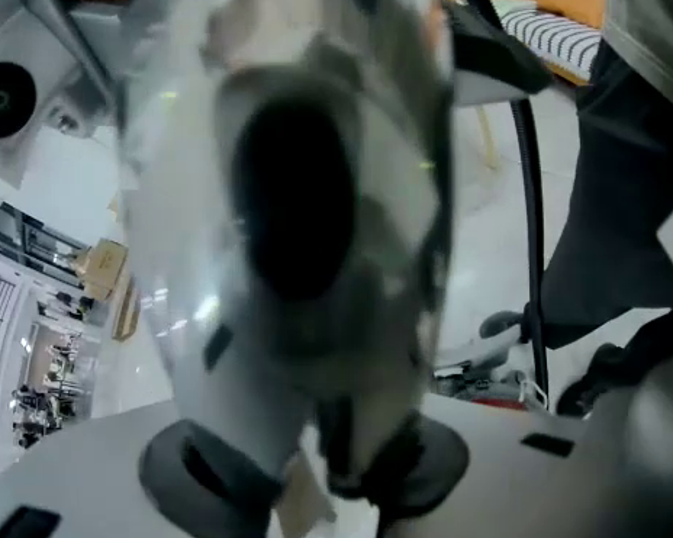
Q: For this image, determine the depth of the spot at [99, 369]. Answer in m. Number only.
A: 1.787
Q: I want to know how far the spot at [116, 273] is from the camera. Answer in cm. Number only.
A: 274.5
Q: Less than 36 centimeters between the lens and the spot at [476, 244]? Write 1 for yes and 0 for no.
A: 0
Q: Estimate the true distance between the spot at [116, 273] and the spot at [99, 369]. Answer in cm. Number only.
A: 180.1
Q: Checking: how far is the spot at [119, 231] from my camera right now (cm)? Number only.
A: 286.8
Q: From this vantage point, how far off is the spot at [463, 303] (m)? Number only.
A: 0.755
